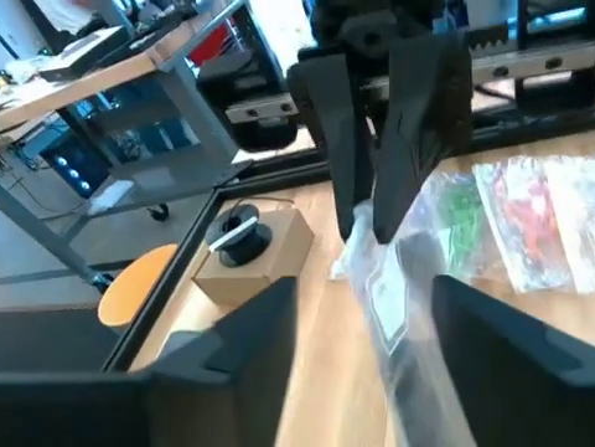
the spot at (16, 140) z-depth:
3.31 m
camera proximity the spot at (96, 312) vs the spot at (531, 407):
the spot at (531, 407)
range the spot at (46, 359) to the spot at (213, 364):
2.45 m
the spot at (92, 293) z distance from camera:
2.37 m
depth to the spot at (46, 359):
2.08 m
